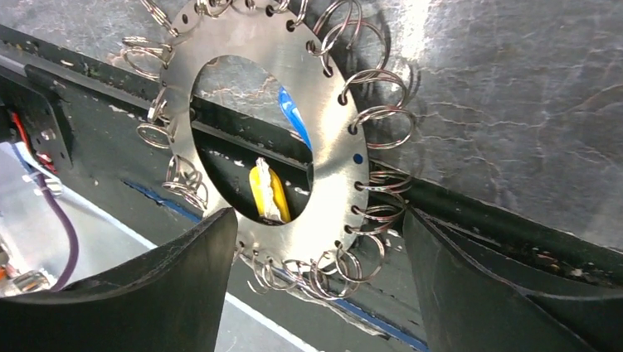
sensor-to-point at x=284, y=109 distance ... 15.7 centimeters
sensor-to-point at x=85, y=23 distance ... 22.5 centimeters
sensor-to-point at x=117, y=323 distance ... 6.5 centimeters
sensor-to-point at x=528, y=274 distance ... 7.8 centimeters
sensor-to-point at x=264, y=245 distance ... 20.0 centimeters
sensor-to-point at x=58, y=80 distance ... 28.0 centimeters
